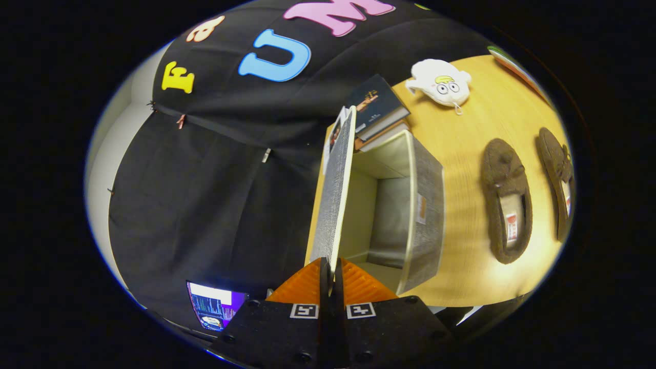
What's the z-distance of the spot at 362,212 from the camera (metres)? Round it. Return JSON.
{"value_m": 0.41}
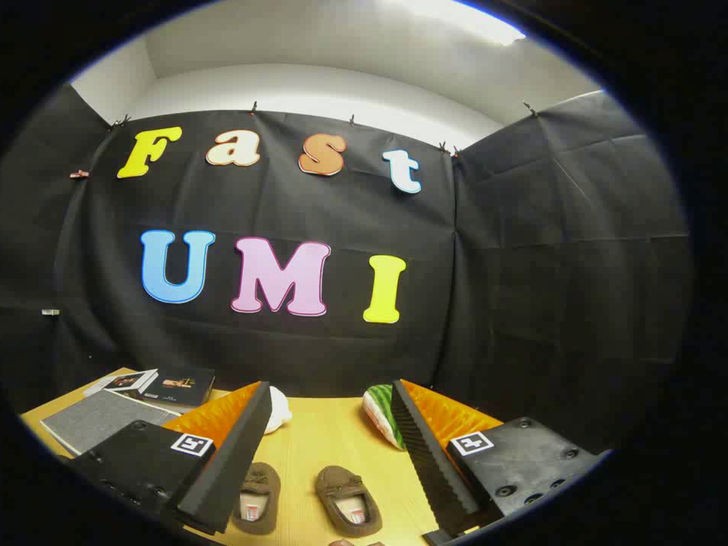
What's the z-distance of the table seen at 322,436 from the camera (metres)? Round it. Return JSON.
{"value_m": 0.51}
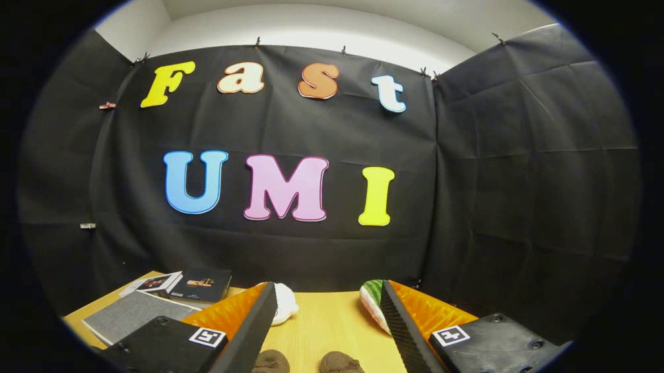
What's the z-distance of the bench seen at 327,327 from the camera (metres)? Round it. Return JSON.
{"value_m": 0.52}
